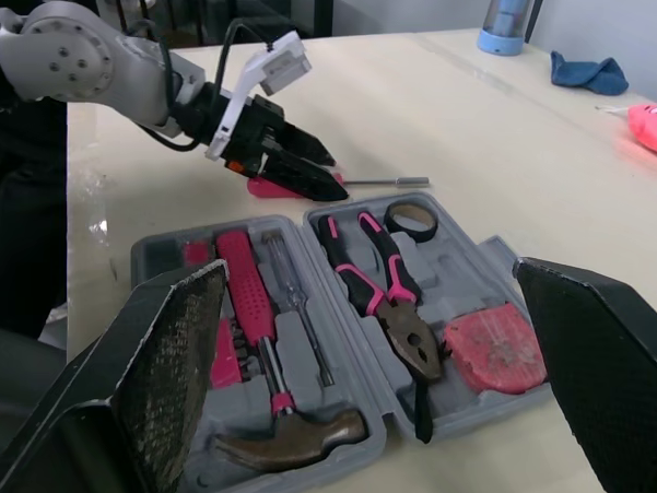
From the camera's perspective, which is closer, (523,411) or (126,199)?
(523,411)

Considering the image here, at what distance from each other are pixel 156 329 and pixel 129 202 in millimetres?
341

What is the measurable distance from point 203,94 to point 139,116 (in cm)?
5.2

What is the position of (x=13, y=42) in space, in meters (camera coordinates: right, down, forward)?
(-0.197, -0.128, 0.266)

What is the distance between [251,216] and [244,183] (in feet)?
0.167

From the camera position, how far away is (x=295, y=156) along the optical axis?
1.171 feet

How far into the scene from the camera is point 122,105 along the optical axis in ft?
1.044

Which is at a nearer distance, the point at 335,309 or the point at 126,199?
the point at 335,309

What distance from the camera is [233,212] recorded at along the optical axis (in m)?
0.359

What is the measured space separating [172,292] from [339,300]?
0.697ft

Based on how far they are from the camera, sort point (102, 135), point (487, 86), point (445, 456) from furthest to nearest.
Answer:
point (487, 86) → point (102, 135) → point (445, 456)

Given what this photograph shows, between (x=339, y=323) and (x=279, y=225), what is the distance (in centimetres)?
9.9

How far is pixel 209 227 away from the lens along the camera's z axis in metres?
0.315

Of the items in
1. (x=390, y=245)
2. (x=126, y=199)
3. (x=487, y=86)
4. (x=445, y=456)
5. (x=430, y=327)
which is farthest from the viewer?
(x=487, y=86)

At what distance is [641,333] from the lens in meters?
0.062

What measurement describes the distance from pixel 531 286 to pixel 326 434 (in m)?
0.154

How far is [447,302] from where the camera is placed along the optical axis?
11.08 inches

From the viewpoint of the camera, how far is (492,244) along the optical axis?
32.5cm

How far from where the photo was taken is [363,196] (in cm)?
38.5

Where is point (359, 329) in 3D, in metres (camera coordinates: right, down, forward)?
(0.019, 0.051, 0.261)

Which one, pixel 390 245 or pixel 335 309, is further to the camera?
pixel 390 245

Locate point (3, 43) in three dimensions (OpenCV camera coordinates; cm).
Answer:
(-20.2, -12.7, 26.6)

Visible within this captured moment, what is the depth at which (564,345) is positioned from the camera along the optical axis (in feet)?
0.265
